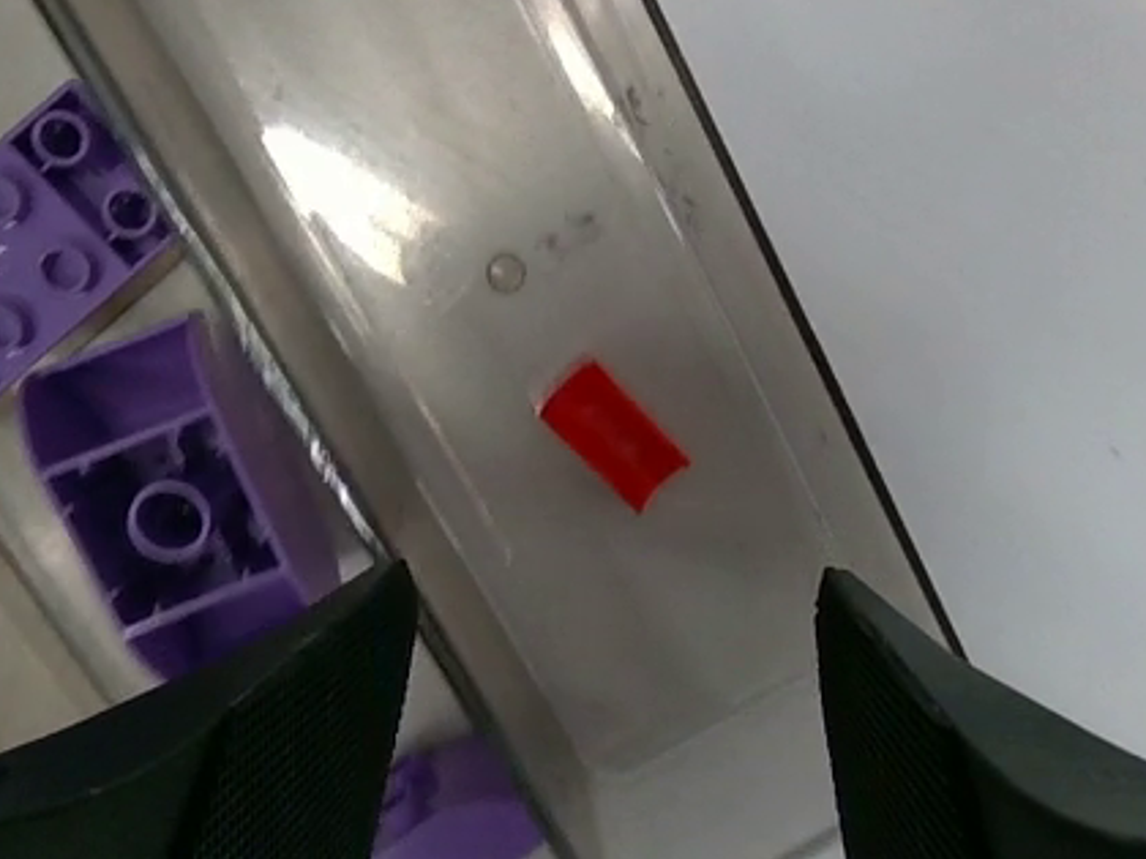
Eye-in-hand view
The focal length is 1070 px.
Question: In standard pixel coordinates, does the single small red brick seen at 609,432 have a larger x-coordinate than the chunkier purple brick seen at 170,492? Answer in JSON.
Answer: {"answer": "yes"}

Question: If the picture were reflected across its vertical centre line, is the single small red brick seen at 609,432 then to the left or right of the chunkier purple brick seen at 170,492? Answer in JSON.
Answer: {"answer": "left"}

